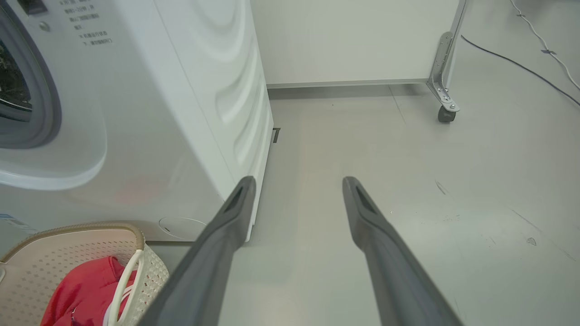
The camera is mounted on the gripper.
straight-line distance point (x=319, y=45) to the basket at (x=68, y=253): 87 cm.
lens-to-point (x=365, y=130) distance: 74 cm.
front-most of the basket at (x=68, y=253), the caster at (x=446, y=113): The basket.
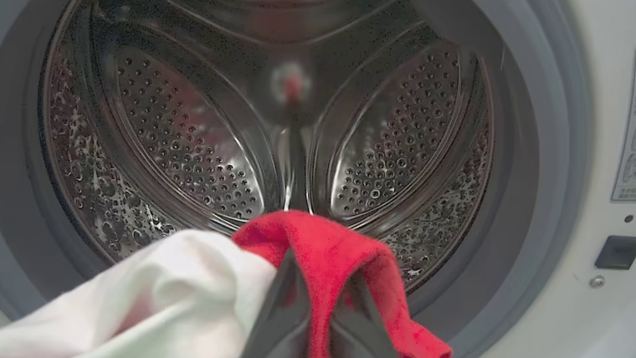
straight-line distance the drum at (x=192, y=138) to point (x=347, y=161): 21 cm.
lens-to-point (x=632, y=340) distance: 23 cm.
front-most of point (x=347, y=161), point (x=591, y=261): Point (x=591, y=261).
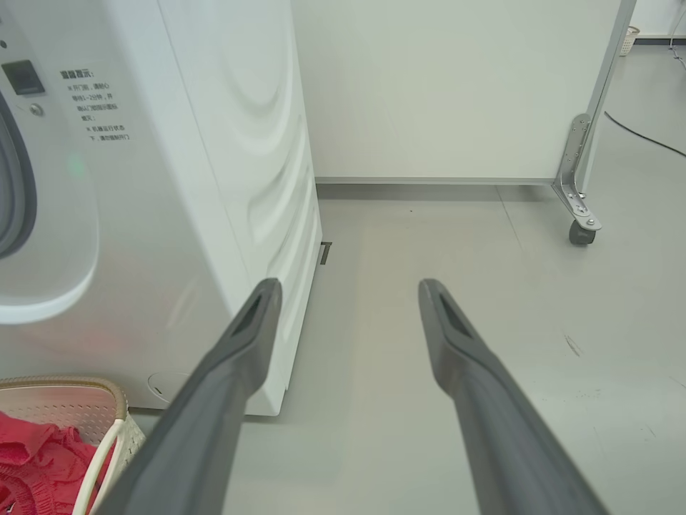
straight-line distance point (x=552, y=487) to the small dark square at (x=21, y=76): 35 cm.
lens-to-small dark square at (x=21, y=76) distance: 23 cm.
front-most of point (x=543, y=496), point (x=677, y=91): Point (x=543, y=496).
